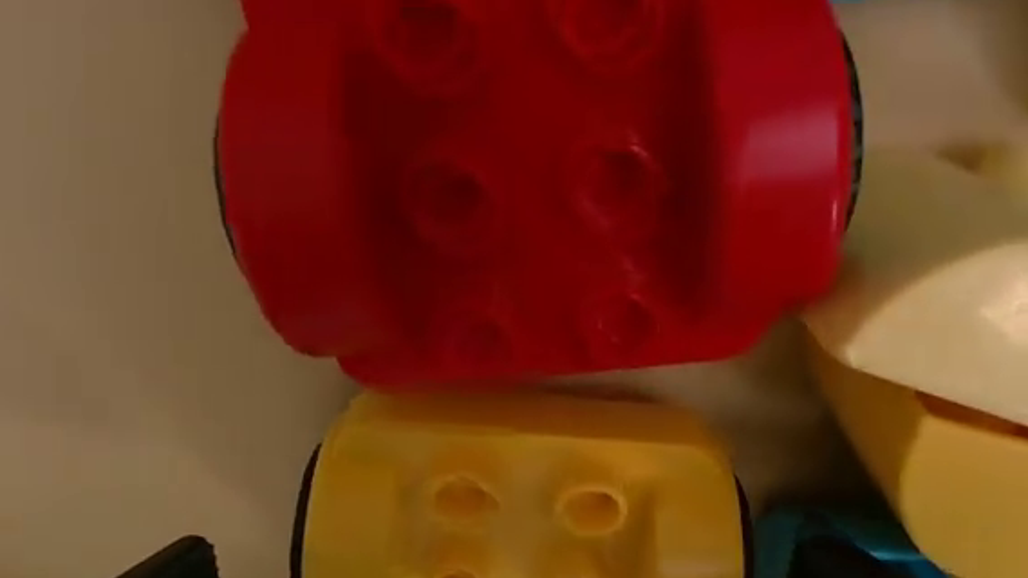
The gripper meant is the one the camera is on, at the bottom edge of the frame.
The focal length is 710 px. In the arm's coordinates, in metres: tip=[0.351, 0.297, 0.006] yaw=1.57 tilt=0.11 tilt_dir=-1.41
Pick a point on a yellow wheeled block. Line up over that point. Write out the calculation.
Yellow wheeled block: at (519, 537)
Going straight down, the gripper lands at: (505, 573)
Error right in the picture ≈ 0.002 m
Error up in the picture ≈ 0.008 m
Picture right, in the arm's axes = (cos(yaw), sin(yaw)) = (cos(1.57), sin(1.57)) = (0.001, 1.000)
Picture up, in the arm's axes = (-sin(yaw), cos(yaw)) = (-1.000, 0.001)
Move = error right · picture right + error up · picture up = 0.002 · (0.001, 1.000) + 0.008 · (-1.000, 0.001) = (-0.008, 0.002) m
Goal = tip + move = (0.351, 0.297) + (-0.008, 0.002) = (0.343, 0.299) m
Distance to move = √((-0.008)² + 0.002²) = 0.008 m
Lined up before moving (within 0.02 m)? 0.008 < 0.02, so yes
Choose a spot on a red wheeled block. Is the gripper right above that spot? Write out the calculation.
Red wheeled block: at (530, 176)
Going straight down, the gripper lands at: (505, 573)
Error right in the picture ≈ 0.003 m
Error up in the picture ≈ 0.055 m
Picture right, in the arm's axes = (cos(yaw), sin(yaw)) = (cos(1.57), sin(1.57)) = (0.001, 1.000)
Picture up, in the arm's axes = (-sin(yaw), cos(yaw)) = (-1.000, 0.001)
Move = error right · picture right + error up · picture up = 0.003 · (0.001, 1.000) + 0.055 · (-1.000, 0.001) = (-0.055, 0.003) m
Goal = tip + move = (0.351, 0.297) + (-0.055, 0.003) = (0.296, 0.300) m
Distance to move = √((-0.055)² + 0.003²) = 0.055 m
Lined up (within 0.02 m)? 0.055 ≥ 0.02, so no
